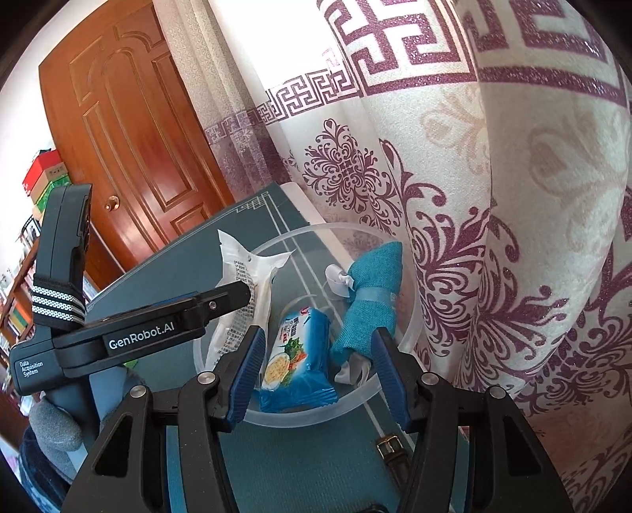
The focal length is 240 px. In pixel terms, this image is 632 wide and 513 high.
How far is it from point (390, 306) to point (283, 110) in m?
0.26

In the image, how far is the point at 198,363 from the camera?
192mm

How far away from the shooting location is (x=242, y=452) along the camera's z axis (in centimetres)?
14.9

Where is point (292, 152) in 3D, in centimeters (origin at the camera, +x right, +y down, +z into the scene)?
(-3.4, -16.4, 31.8)

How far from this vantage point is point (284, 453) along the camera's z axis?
5.64 inches

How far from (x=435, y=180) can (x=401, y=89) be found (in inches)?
1.37

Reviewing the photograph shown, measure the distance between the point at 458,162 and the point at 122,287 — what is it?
27.60 inches

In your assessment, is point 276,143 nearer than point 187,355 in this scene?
No

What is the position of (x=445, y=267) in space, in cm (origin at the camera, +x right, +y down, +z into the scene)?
(5.8, 0.0, 9.9)

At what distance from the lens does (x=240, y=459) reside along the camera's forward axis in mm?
144

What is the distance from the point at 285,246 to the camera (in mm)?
304

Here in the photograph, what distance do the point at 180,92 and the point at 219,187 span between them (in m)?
0.48

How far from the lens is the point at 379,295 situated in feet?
0.60

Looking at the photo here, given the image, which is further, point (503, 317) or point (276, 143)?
point (276, 143)

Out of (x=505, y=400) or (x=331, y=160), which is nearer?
(x=505, y=400)

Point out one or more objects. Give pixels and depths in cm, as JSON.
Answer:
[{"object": "rolled teal cloth", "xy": [371, 299], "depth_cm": 18.2}, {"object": "blue snack packet", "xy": [300, 363], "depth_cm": 14.9}, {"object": "buckle", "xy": [389, 446], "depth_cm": 12.5}]

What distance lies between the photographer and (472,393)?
0.07 metres

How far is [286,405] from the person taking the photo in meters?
0.14
